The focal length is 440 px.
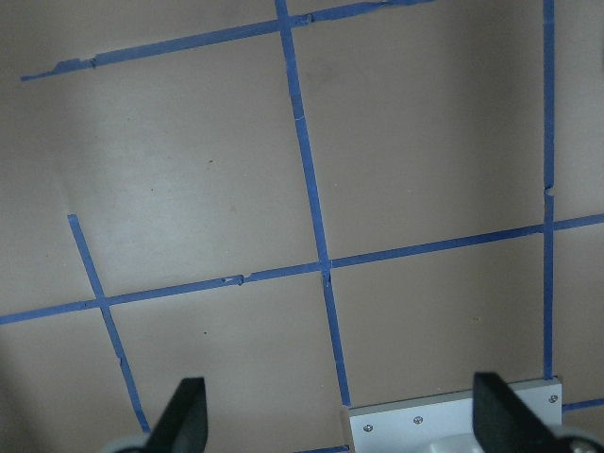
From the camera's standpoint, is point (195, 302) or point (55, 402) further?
point (55, 402)

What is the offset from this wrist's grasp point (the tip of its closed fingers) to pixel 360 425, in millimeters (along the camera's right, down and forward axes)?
(57, 182, 369)

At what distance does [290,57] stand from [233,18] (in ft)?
0.198

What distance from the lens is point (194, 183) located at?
442mm

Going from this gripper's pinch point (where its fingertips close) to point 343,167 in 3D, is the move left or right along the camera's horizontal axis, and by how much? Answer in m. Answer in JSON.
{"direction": "right", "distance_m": 0.028}

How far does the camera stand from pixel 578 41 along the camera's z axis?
15.91 inches

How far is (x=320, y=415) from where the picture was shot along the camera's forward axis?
53.5cm

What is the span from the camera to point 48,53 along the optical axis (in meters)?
0.402

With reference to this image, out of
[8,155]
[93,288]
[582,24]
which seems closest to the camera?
[582,24]

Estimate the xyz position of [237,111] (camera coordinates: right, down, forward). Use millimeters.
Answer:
(-64, -110, 421)

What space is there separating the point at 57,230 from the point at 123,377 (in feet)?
0.618

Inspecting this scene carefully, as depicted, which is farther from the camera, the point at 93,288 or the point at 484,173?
the point at 93,288

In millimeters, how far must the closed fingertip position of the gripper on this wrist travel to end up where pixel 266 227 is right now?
307

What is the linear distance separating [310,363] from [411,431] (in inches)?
6.01

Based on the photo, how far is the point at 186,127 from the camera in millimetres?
425

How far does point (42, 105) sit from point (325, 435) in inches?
19.01

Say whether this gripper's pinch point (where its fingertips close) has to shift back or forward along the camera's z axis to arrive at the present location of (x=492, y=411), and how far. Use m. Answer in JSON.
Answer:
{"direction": "back", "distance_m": 0.030}

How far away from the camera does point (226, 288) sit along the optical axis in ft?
1.572

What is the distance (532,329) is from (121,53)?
521mm

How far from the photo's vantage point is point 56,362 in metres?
0.506

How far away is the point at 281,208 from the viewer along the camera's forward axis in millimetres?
452

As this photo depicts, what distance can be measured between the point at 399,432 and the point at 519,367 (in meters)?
0.163

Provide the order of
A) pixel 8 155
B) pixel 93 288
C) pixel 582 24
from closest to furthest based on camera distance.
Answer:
pixel 582 24 → pixel 8 155 → pixel 93 288

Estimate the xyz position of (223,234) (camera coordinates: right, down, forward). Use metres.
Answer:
(-0.085, 0.008, 0.460)

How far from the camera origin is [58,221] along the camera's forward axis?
0.453 meters

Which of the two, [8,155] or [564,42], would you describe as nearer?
[564,42]

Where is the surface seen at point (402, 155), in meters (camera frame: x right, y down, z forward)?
(0.098, -0.071, 0.436)
